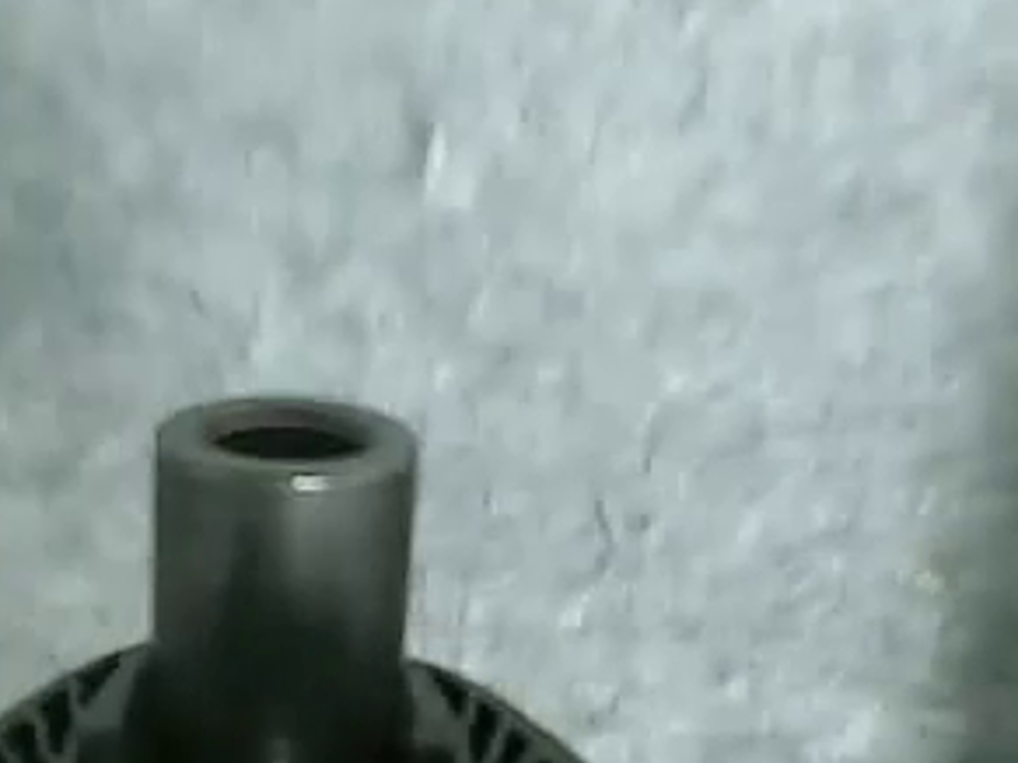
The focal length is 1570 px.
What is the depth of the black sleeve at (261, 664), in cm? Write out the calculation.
True size ≈ 1.8 cm
Endpoints: (150, 657), (405, 673)
Size in the image = sqrt((405 - 150)^2 + (673 - 657)^2) = 256 px
Depth = focal length * true size / size in the image = 1570 * 1.8 / 256 = 11.0 cm
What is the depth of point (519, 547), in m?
0.228
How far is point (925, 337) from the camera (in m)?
0.224
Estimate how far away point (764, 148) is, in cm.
22.9
